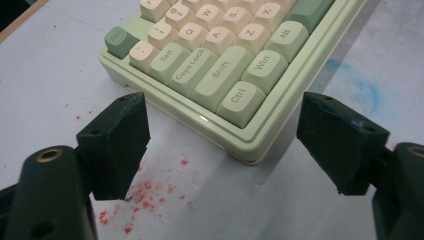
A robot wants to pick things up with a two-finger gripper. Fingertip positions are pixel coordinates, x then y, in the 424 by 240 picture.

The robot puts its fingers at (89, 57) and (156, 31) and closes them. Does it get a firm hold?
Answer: No

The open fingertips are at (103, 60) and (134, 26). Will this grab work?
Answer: Yes

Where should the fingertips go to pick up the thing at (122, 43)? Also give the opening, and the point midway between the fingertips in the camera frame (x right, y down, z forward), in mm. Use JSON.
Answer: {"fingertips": [[106, 63], [135, 26]], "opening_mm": 37, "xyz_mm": [-66, -55, 157]}

